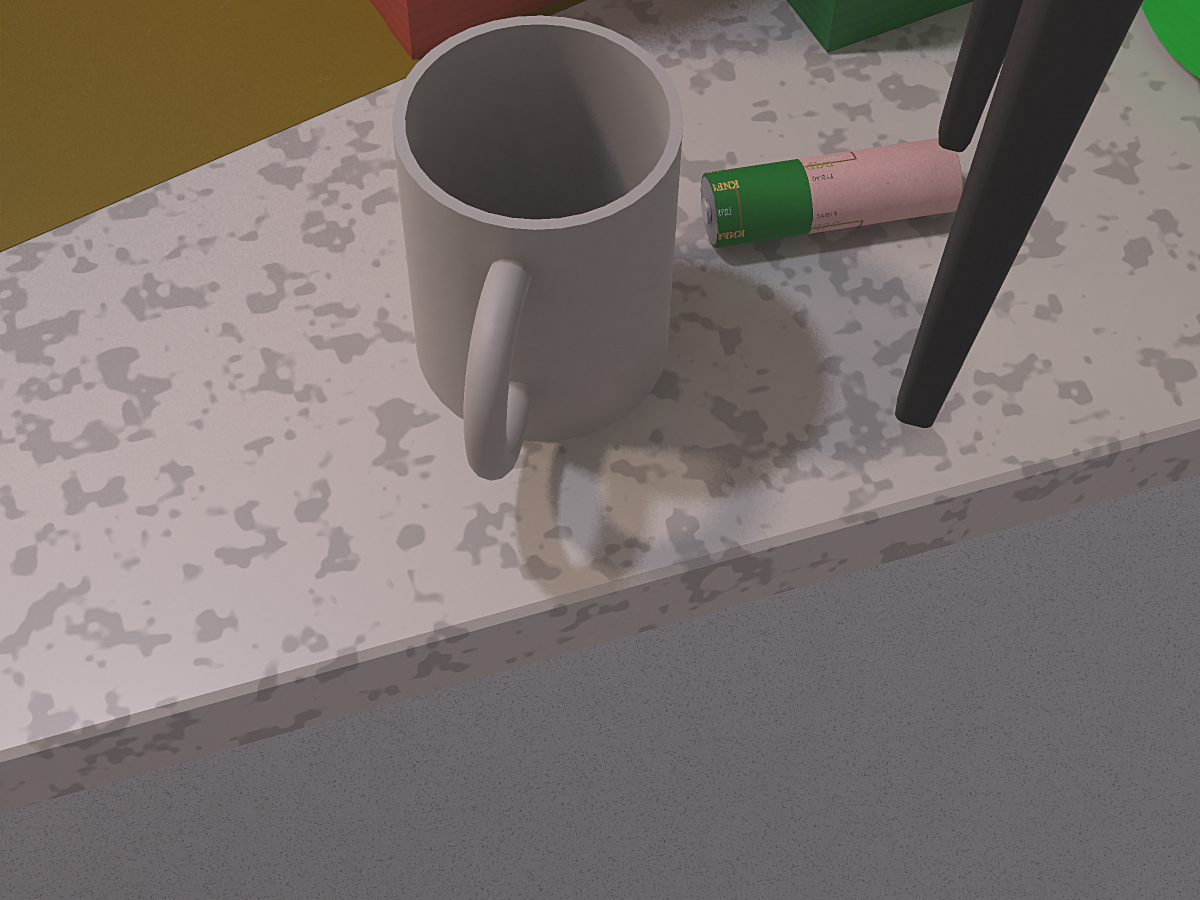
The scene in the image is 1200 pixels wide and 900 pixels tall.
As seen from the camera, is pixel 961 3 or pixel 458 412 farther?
pixel 961 3

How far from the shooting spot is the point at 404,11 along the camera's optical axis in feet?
1.85

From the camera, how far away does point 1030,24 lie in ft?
0.72

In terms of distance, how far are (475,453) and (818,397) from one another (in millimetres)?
111

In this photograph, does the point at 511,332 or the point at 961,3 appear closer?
the point at 511,332

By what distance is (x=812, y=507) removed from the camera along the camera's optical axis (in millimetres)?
492

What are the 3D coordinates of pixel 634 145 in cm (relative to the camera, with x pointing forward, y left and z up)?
(48.7, -0.9, 7.7)

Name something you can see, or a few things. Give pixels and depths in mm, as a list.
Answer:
- battery (830,192): 526 mm

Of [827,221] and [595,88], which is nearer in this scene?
[595,88]

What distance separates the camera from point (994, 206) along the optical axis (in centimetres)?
24.0

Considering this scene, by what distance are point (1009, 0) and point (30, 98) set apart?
0.35m

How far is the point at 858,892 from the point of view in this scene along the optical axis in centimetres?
135.8

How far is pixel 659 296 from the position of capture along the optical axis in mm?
480

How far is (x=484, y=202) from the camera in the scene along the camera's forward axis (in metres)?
0.52

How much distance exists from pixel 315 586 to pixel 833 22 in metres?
0.23

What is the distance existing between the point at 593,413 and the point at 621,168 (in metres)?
0.06

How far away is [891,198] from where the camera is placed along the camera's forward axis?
53.0cm

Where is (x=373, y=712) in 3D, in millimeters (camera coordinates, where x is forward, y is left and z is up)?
(1431, 169, -195)
